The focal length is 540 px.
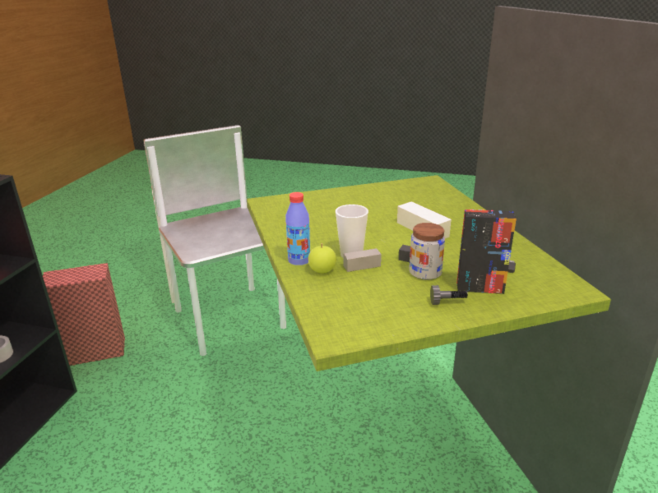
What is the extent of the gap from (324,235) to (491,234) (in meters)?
0.448

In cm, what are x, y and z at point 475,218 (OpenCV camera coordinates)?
(28.1, -5.3, 103.8)

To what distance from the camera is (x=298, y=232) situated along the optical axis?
1.186m

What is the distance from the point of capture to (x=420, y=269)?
1144 millimetres

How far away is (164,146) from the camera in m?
2.282

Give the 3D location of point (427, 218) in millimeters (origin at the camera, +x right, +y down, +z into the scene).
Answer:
(239, -67, 1322)

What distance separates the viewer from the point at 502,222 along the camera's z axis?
103.4 cm

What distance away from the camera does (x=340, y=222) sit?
1200mm

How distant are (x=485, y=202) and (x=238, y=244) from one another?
3.334 ft

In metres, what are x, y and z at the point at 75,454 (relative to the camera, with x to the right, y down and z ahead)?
(-0.870, 0.715, 1.863)

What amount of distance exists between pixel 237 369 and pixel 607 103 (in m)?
1.659

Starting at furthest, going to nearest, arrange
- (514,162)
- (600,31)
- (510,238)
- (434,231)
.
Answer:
1. (514,162)
2. (600,31)
3. (434,231)
4. (510,238)

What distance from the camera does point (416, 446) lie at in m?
1.873

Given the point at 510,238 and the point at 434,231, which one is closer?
the point at 510,238

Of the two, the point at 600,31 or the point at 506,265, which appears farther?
the point at 600,31

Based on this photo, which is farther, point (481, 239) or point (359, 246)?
point (359, 246)

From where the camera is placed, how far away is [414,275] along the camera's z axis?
1.162m

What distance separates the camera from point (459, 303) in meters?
1.077

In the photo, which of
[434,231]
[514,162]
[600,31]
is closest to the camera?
[434,231]

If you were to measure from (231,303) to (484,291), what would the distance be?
1.776m

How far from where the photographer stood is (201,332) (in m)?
2.271

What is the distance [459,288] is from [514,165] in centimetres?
62.3

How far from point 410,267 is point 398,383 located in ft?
3.649
